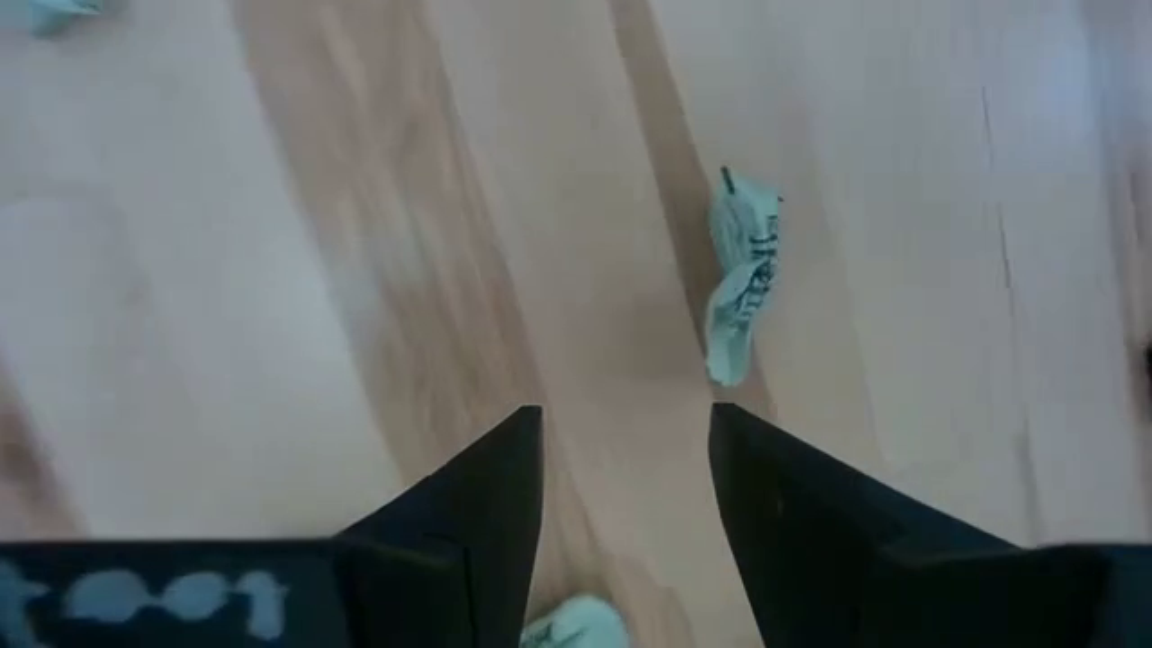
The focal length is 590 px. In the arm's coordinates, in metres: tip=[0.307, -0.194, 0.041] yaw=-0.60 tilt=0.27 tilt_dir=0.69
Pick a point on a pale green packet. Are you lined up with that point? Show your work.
Pale green packet: at (746, 206)
Where the gripper would land: (604, 384)
Offset right in the picture ≈ 0.036 m
Offset up in the picture ≈ 0.046 m
Picture right, in the arm's axes = (cos(yaw), sin(yaw)) = (cos(-0.60), sin(-0.60)) = (0.825, -0.565)
Picture up, in the arm's axes = (-sin(yaw), cos(yaw)) = (0.565, 0.825)
Move = offset right × picture right + offset up × picture up = 0.036 × (0.825, -0.565) + 0.046 × (0.565, 0.825) = (0.056, 0.018) m
Target = tip + move = (0.307, -0.194) + (0.056, 0.018) = (0.363, -0.176) m
Distance to move = √(0.056² + 0.018²) = 0.059 m
Lined up (within 0.02 m)? 0.059 ≥ 0.02, so no
